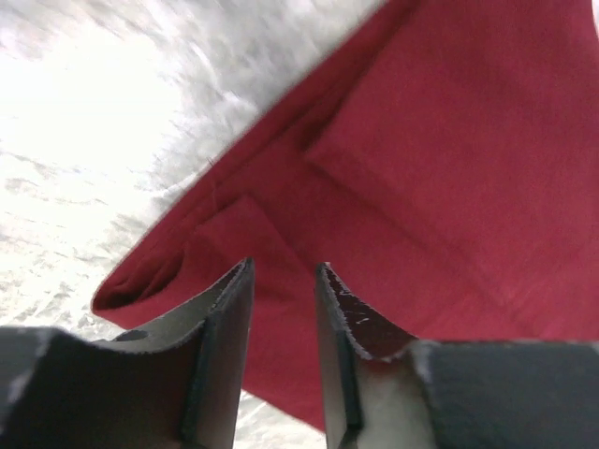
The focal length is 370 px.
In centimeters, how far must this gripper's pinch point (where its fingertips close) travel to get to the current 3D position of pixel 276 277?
4.9

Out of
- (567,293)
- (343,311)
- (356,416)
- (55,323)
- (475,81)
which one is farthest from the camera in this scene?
(567,293)

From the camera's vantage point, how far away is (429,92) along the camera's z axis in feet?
0.53

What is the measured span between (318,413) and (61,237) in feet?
0.69

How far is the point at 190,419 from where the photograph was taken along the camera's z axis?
0.07m

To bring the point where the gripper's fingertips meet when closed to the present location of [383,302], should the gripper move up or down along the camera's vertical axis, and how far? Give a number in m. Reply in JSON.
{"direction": "down", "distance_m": 0.029}

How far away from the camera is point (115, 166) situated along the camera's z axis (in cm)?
15.1

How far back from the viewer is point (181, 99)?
0.472ft

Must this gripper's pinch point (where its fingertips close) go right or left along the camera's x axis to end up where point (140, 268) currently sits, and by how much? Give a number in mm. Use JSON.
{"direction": "left", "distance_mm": 69}

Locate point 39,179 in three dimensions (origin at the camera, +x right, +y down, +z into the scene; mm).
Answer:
(-105, -19, 147)

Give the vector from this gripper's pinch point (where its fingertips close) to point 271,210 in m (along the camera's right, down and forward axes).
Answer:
(-0.007, -0.025, 0.026)

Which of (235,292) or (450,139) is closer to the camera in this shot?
(235,292)

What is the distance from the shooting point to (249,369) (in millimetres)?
229

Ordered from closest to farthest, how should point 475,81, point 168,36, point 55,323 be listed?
point 168,36
point 475,81
point 55,323

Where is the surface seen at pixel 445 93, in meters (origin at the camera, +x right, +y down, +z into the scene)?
(0.066, -0.060, 0.163)

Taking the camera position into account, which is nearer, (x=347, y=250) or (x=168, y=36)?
(x=168, y=36)

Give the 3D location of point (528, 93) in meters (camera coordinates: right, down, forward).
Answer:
(0.109, -0.063, 0.171)

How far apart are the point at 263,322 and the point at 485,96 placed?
0.16 m

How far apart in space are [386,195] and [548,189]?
10.0 centimetres

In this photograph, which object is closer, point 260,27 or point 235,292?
point 235,292

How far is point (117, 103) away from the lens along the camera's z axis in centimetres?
13.9

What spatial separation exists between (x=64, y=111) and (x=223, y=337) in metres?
0.11

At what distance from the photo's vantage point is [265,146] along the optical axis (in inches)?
6.29

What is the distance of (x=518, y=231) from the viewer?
215 millimetres

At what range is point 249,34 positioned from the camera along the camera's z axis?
0.14 m

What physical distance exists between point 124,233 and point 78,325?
62 millimetres
